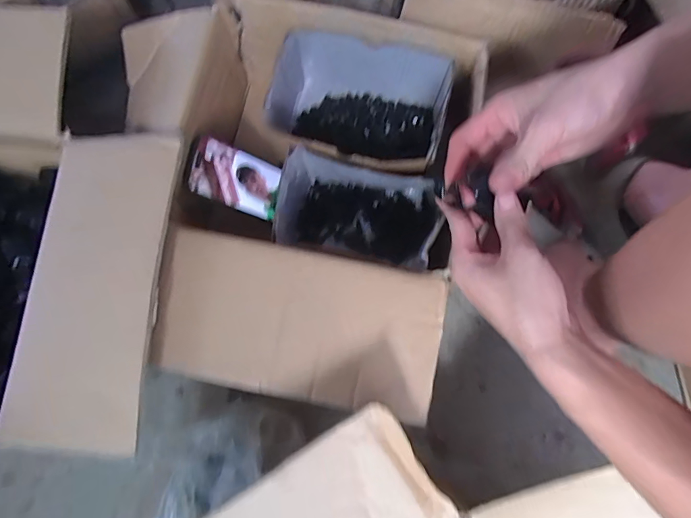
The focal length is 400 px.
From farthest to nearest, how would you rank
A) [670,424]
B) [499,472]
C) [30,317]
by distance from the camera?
[499,472]
[30,317]
[670,424]

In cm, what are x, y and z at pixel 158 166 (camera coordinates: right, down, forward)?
(-18.5, -9.2, 39.9)

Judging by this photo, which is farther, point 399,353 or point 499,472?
point 499,472

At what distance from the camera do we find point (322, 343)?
0.383 metres

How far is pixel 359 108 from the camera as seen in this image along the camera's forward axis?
571 millimetres

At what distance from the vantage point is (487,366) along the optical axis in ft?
1.701

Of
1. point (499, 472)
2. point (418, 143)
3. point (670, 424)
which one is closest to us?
point (670, 424)

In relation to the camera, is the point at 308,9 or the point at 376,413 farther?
the point at 308,9

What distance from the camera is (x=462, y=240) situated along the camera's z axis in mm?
344

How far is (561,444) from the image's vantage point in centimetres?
48.5

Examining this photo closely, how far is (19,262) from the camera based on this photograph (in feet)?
1.528

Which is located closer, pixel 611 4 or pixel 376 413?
pixel 376 413

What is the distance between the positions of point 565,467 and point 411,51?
20.64 inches

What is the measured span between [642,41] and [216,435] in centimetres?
48.6

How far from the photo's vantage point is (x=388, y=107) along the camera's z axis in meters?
0.571

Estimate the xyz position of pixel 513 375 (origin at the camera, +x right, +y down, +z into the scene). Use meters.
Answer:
(0.212, 0.147, 0.512)

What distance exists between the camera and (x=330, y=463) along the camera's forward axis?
316 millimetres

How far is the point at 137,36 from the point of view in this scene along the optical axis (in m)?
0.499

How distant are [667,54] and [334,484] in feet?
1.295

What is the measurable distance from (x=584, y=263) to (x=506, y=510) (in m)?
0.259

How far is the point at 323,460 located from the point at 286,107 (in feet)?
1.580

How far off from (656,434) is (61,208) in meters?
0.499

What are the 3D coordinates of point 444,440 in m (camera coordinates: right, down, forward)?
(0.119, 0.218, 0.487)
